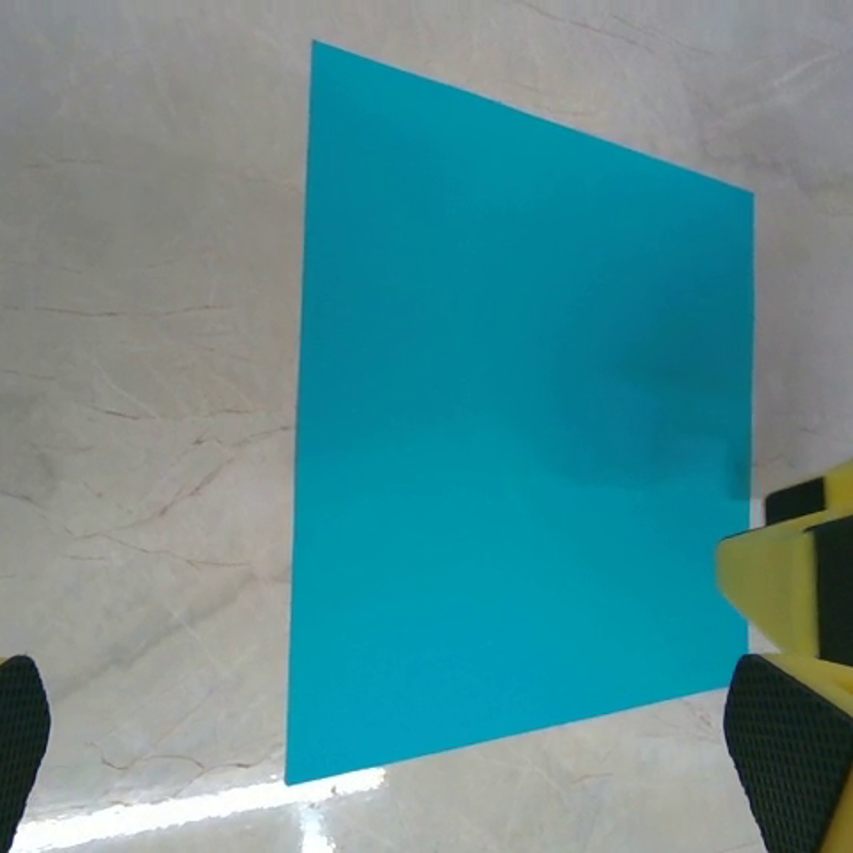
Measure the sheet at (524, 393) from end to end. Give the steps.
Actual span: about 19.5 cm
Edges: (515, 733), (533, 117)
Apparent span = sqrt((533 - 515)^2 + (733 - 117)^2) = 616 px
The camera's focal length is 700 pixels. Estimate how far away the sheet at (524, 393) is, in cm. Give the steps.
Distance = focal length * actual span / apparent span = 700 * 19.5 / 616 = 22.2 cm
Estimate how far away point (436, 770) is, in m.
0.202
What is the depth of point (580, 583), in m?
0.231
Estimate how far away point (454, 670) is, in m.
0.205
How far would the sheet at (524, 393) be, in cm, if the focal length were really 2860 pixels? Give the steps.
Distance = focal length * actual span / apparent span = 2860 * 19.5 / 616 = 90.5 cm
